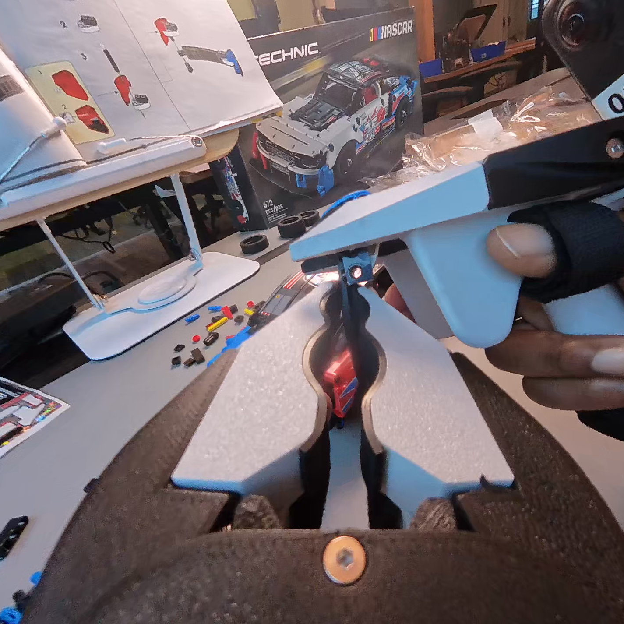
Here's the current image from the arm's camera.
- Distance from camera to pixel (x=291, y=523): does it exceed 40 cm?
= Nope.
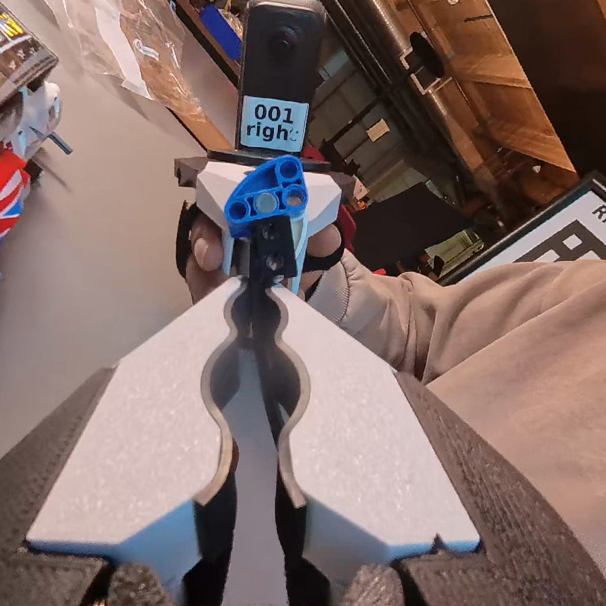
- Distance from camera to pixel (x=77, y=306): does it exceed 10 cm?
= Yep.
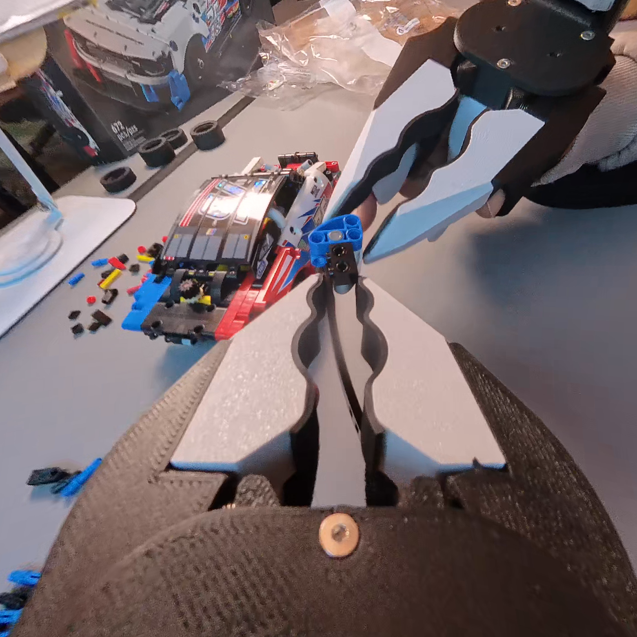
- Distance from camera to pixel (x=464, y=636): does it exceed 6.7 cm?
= Nope.
